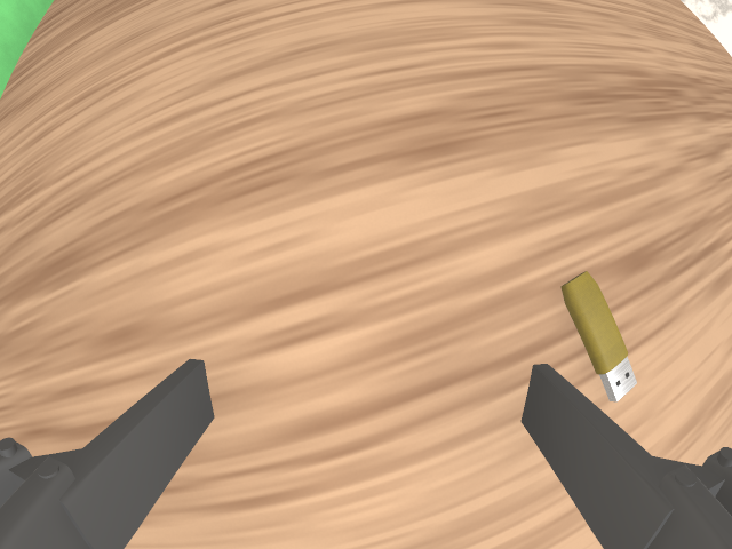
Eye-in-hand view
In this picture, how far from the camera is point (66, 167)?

11.9 cm

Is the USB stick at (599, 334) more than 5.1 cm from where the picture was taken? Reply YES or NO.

YES

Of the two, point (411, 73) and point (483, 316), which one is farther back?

point (411, 73)

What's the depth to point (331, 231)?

11.0 cm

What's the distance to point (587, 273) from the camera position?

10.0 cm

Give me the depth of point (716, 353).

9.8 cm

